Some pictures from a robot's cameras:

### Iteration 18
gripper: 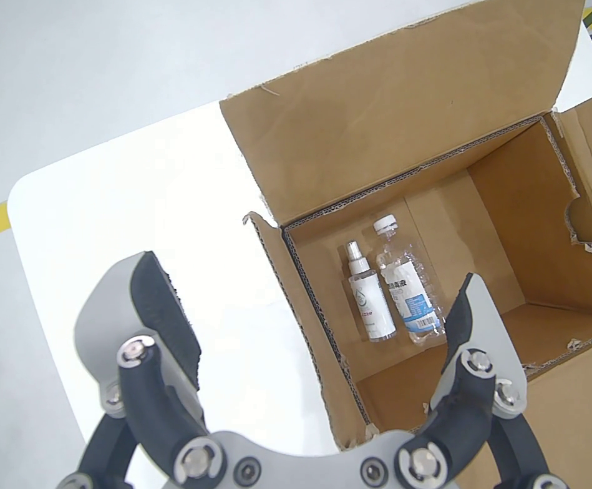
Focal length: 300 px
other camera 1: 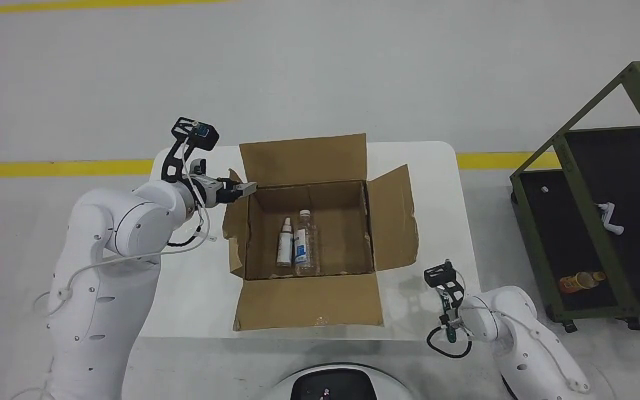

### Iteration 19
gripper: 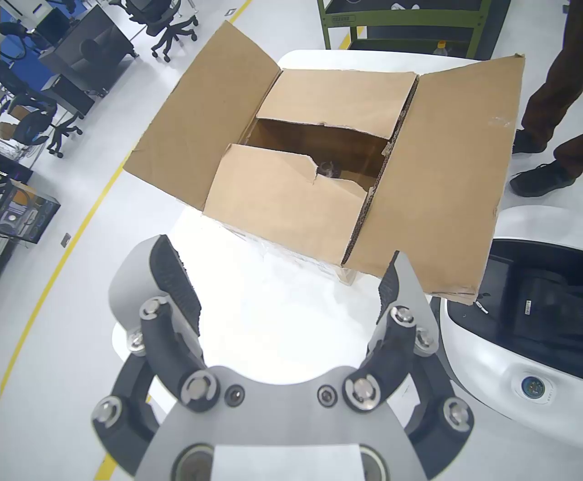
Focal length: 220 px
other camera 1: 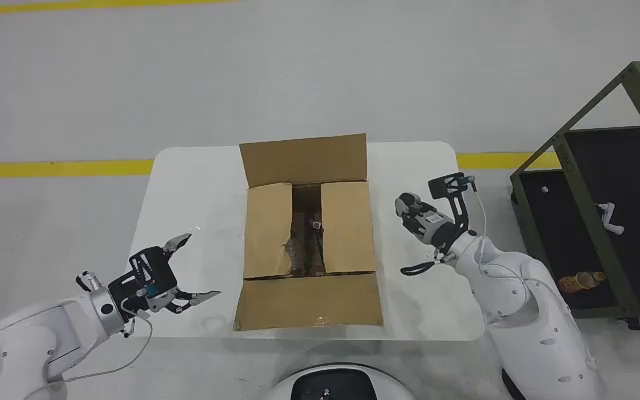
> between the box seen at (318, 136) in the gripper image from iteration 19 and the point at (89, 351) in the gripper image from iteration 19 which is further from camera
point at (89, 351) in the gripper image from iteration 19
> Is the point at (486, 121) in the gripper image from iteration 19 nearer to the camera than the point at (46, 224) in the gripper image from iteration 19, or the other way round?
point at (486, 121) in the gripper image from iteration 19
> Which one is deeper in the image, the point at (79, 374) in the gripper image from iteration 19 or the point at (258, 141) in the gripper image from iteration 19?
point at (79, 374) in the gripper image from iteration 19
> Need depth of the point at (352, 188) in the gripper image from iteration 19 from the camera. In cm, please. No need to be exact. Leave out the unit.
26
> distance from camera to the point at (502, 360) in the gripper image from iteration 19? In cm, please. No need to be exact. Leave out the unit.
48
